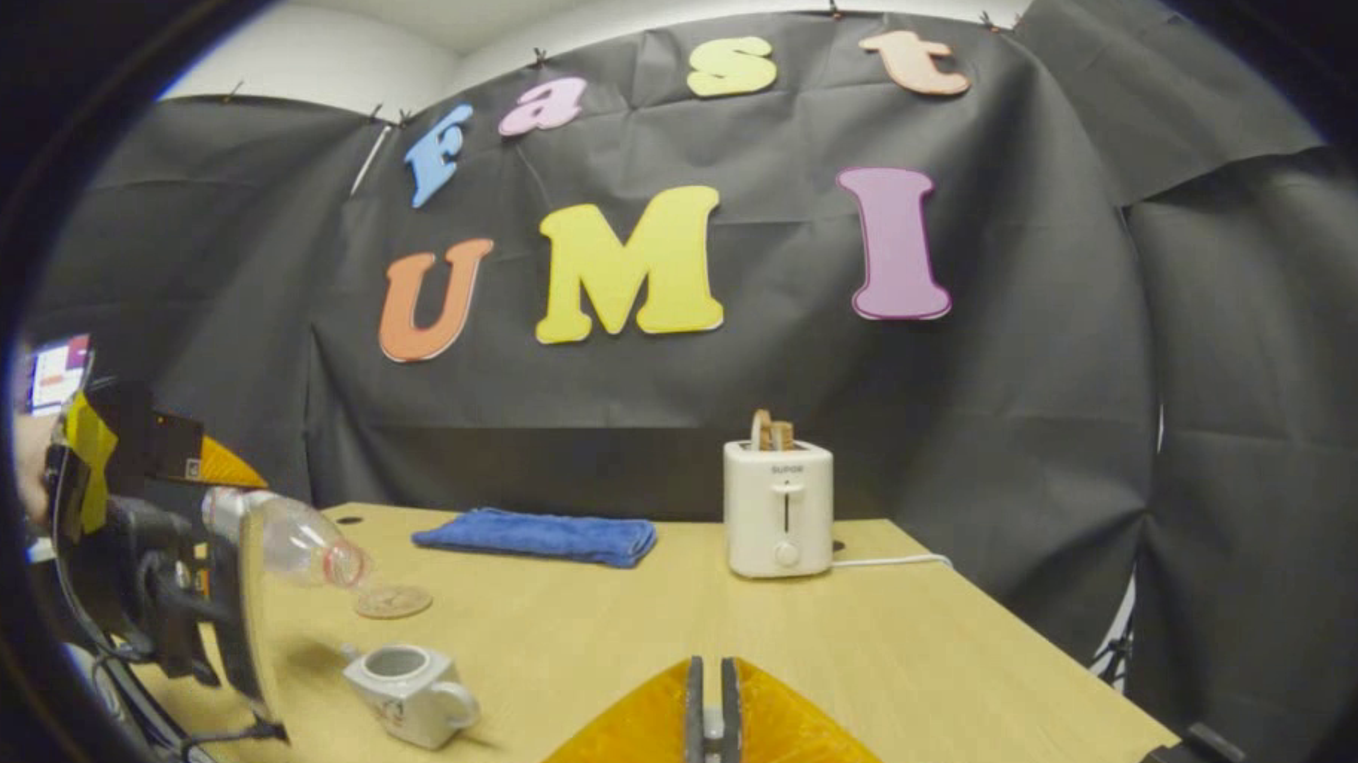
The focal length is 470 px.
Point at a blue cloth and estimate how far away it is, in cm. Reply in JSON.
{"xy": [613, 542], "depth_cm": 62.5}
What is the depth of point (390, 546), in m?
0.59
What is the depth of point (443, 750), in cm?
19.1
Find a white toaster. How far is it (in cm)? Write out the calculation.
Pixel: (778, 482)
Opposite edges: (725, 509), (832, 509)
Span in the image = 832 − 725 = 107 px
Physical span ≈ 12.4 cm
Depth = focal length × physical span / span in the image = 470 × 12.4 / 107 = 54.5 cm
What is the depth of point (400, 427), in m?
0.85
